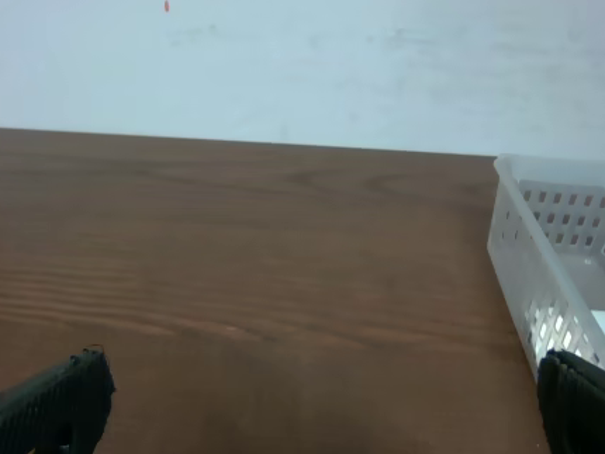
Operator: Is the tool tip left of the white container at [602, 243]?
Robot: Yes
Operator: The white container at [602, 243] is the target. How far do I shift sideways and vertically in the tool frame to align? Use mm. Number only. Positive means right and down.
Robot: 256, 132
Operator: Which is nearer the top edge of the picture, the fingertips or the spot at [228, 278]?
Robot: The spot at [228, 278]
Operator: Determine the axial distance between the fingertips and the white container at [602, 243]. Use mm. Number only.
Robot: 287
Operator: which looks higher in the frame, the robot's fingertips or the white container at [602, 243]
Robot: The white container at [602, 243]
